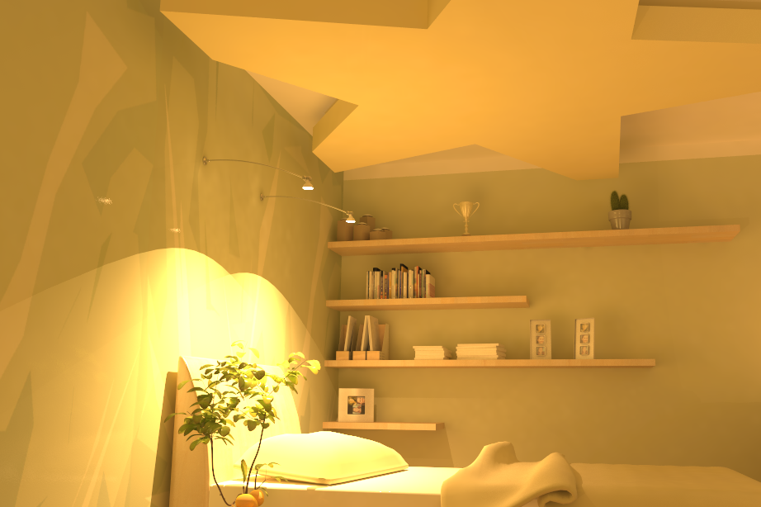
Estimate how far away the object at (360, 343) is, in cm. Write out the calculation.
Opposite edges: (366, 323), (358, 359)
Physical size ≈ 25.4 cm
Apparent size = √((366 - 358)² + (359 - 323)²) = 37 px
Focal length ≈ 730 px
Depth = focal length · physical size / apparent size = 730 · 25.4 / 37 = 501.1 cm
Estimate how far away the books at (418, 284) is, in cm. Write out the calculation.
Opposite edges: (418, 266), (417, 298)
Physical size ≈ 21.5 cm
Apparent size = √((418 - 417)² + (298 - 266)²) = 32 px
Depth = focal length · physical size / apparent size = 730 · 21.5 / 32 = 490.5 cm
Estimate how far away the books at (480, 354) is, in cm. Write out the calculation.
Opposite edges: (456, 355), (505, 355)
Physical size ≈ 31.9 cm
Apparent size = 505 - 456 = 49 px
Depth = focal length · physical size / apparent size = 730 · 31.9 / 49 = 475.2 cm
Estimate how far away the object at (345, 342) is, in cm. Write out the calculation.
Opposite edges: (353, 319), (343, 360)
Physical size ≈ 28.5 cm
Apparent size = √((353 - 343)² + (360 - 319)²) = 42 px
Depth = focal length · physical size / apparent size = 730 · 28.5 / 42 = 495.4 cm
